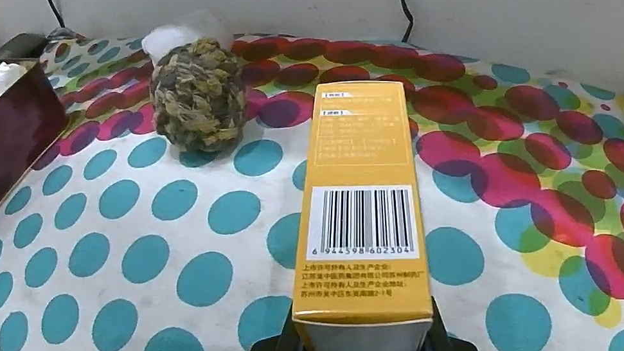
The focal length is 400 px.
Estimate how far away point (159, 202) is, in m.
0.170
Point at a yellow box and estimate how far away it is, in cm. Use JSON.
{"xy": [362, 297], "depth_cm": 8.2}
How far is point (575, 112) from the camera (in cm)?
19.6
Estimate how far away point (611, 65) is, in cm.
20.2
